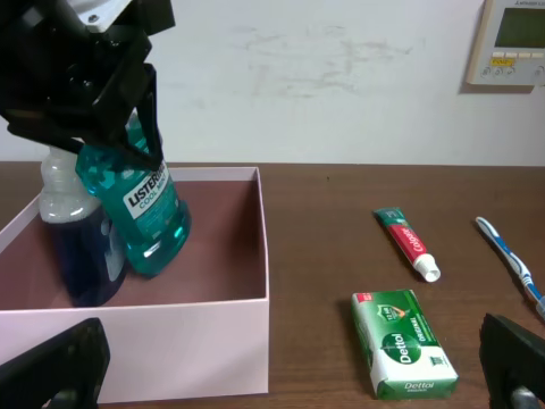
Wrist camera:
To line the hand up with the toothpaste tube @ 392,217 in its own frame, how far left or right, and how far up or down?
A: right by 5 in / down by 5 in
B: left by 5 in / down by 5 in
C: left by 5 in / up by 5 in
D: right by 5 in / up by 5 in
A
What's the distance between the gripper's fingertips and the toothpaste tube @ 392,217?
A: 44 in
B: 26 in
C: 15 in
C
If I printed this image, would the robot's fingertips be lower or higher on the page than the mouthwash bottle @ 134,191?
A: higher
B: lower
B
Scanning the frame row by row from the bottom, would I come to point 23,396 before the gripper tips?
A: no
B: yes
B
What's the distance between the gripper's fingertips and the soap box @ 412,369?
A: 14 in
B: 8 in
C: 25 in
B
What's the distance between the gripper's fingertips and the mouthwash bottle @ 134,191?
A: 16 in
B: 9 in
B
